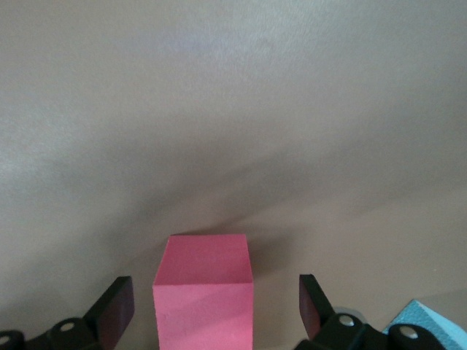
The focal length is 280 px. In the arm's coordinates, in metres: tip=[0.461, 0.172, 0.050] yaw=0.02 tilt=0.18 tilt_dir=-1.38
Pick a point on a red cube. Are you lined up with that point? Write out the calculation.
Red cube: pixel (205, 295)
Going straight down, the gripper lands at: (217, 266)
Offset right in the image ≈ -0.006 m
Offset up in the image ≈ -0.011 m
Image right, in the arm's axes = (cos(yaw), sin(yaw)) = (cos(0.02), sin(0.02)) = (1.000, 0.020)
Image up, in the arm's axes = (-sin(yaw), cos(yaw)) = (-0.020, 1.000)
Move = offset right * image right + offset up * image up = -0.006 * (1.000, 0.020) + (-0.011) * (-0.020, 1.000) = (-0.006, -0.011) m
Target = tip + move = (0.461, 0.172) + (-0.006, -0.011) = (0.455, 0.161) m
Length of the move = sqrt((-0.006)^2 + (-0.011)^2) = 0.013 m
Lined up (within 0.02 m)? 0.013 < 0.02, so yes
